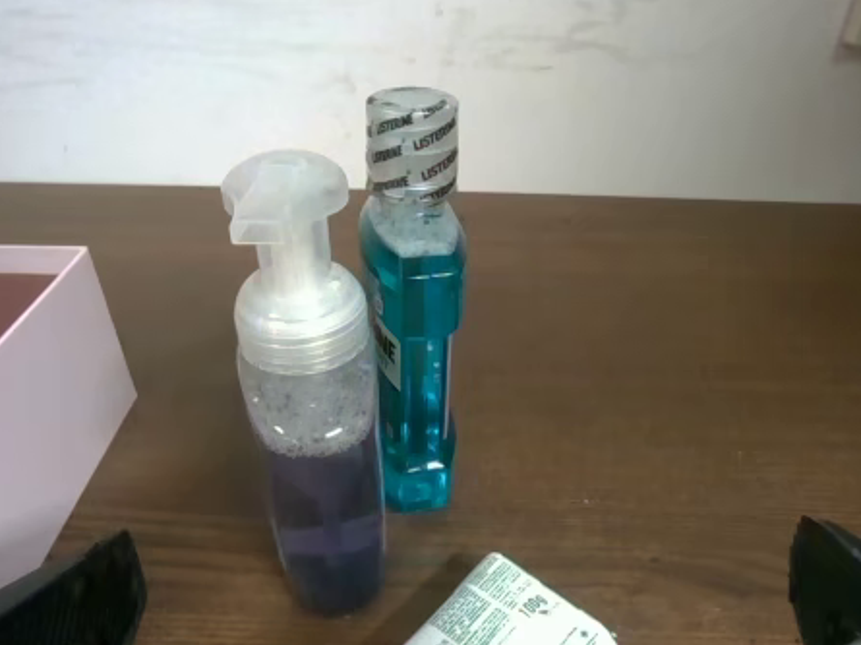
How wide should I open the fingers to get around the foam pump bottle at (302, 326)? approx. 4.1 cm
